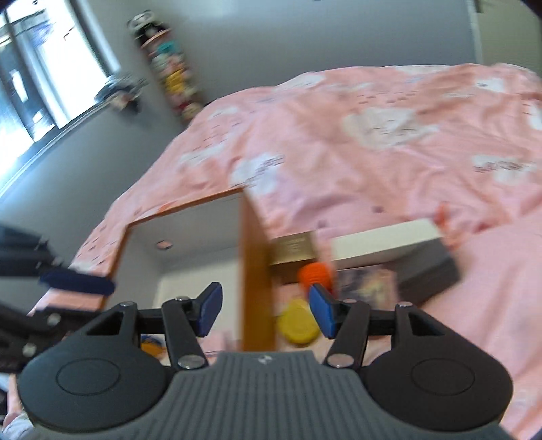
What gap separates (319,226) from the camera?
41.0cm

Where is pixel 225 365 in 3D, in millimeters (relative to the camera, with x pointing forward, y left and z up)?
(55, 10, -33)

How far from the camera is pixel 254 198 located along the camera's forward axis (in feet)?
1.73

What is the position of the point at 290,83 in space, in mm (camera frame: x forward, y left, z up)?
(1007, -105, 655)

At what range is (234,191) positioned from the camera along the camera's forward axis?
1.102 feet

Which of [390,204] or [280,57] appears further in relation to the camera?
[280,57]

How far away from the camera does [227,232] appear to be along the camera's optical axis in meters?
0.39

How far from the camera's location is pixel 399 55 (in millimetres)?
1339

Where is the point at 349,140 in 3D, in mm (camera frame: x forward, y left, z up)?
(509, -179, 190)

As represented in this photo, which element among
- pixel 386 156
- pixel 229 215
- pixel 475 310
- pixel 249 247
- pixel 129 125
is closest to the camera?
pixel 475 310

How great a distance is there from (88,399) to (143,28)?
7.897ft

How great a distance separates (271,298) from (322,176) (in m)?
0.23

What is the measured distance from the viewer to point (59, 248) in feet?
3.52

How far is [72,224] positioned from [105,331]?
1.55m

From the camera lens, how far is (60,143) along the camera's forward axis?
3.547ft

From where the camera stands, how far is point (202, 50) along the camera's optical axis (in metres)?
1.69

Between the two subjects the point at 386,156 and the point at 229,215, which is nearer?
the point at 229,215

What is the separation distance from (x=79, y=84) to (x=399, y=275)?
2207mm

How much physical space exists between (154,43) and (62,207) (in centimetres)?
148.8

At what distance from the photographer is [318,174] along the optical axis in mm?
434

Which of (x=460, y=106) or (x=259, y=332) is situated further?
(x=460, y=106)

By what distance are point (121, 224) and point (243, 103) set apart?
728mm

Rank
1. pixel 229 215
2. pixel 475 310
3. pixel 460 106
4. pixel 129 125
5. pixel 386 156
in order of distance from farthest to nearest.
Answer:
pixel 129 125 > pixel 460 106 > pixel 386 156 > pixel 229 215 > pixel 475 310
